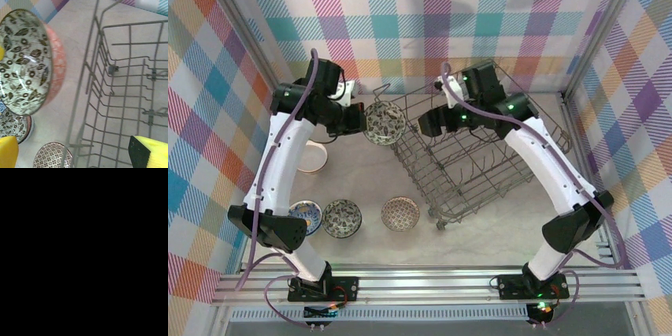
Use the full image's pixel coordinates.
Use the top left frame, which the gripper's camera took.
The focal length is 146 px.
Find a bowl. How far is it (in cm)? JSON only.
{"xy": [23, 61], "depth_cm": 21.5}
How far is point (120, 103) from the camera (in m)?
0.41
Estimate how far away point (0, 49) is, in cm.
18.9
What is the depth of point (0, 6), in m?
0.56
